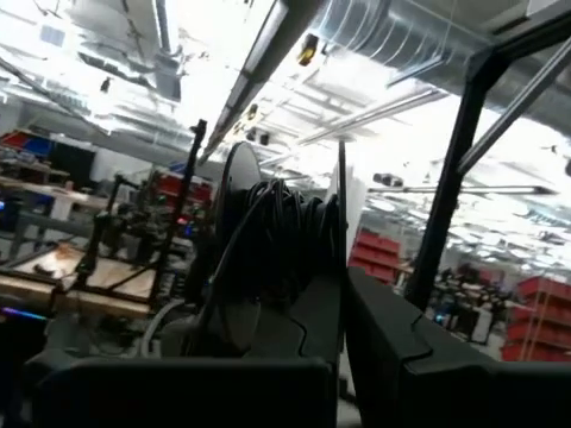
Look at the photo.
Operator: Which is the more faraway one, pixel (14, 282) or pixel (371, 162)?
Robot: pixel (371, 162)
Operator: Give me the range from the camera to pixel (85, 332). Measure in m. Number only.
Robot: 2.06
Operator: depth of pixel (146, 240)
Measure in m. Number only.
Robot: 3.25
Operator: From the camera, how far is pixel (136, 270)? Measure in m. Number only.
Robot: 2.58
